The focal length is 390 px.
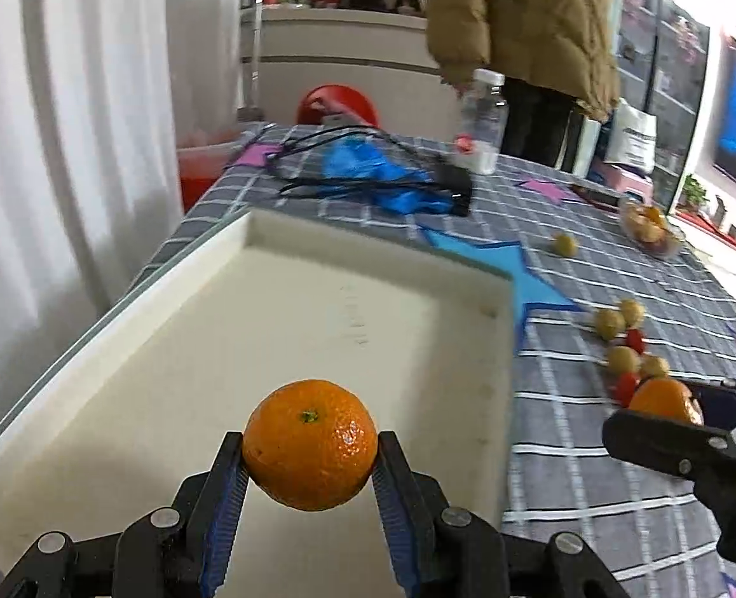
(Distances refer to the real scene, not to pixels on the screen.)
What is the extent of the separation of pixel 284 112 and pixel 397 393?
155.6 cm

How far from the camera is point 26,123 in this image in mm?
355

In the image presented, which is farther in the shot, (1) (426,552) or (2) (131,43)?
(2) (131,43)

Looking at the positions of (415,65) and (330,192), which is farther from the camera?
(415,65)

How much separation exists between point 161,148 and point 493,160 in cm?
72.7

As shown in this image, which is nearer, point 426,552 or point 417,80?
point 426,552

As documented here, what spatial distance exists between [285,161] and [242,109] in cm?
117.3

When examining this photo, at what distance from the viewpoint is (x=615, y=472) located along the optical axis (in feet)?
0.60

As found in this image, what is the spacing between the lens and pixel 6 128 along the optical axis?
1.054 feet

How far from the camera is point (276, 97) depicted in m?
1.44

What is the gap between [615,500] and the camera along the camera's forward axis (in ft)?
0.55

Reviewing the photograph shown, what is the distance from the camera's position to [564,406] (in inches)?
8.61

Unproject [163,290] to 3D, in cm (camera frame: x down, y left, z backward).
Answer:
(-0.7, 12.2, -21.4)

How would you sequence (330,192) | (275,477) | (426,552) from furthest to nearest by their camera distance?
(330,192)
(275,477)
(426,552)

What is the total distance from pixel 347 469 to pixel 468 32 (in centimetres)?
91.7

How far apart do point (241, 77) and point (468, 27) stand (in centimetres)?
102.8

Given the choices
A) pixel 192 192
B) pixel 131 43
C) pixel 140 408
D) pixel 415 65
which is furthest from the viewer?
pixel 415 65

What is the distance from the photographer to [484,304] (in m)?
0.28

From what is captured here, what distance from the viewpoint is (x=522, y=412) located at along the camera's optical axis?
0.21 metres

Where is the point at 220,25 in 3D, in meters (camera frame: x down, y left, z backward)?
(-1.053, 0.492, -1.128)

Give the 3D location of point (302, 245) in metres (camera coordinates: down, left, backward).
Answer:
(-0.041, 0.049, -0.295)

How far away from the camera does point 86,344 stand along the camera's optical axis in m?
0.16

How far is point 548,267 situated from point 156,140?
84.1cm
